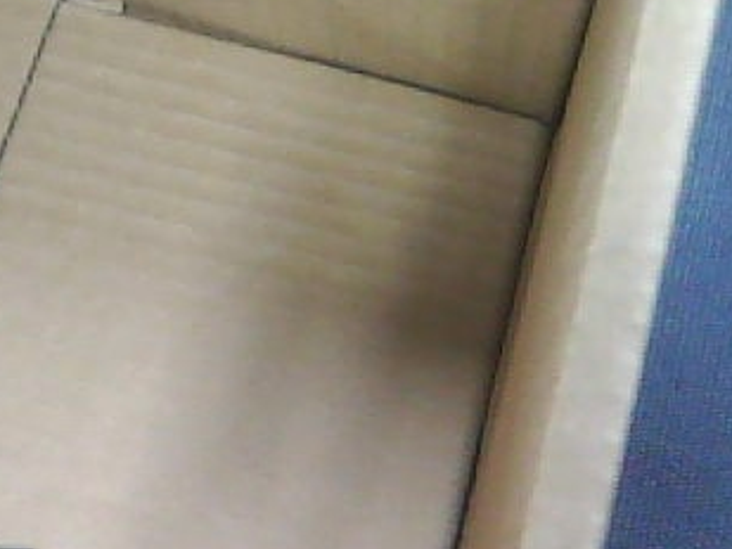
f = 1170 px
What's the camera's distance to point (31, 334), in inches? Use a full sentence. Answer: The distance from the camera to point (31, 334) is 12.5in.
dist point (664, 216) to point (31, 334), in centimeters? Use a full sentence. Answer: The distance from point (664, 216) to point (31, 334) is 25.2cm.
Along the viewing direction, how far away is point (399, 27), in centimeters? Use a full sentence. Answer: Point (399, 27) sits 28.7cm from the camera.
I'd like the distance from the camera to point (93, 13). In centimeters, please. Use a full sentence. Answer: Point (93, 13) lies at roughly 31.7cm from the camera.
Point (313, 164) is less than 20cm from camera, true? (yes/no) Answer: no
